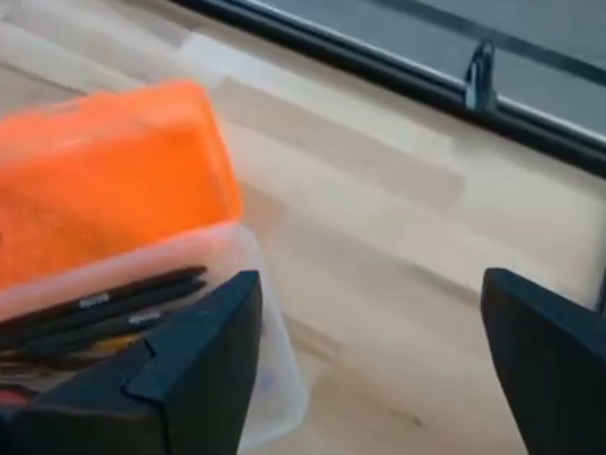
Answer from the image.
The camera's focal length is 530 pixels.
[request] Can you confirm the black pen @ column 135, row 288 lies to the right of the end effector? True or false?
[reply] false
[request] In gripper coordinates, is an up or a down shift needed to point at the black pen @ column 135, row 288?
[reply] down
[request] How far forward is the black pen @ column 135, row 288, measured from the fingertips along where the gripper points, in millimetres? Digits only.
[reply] 203
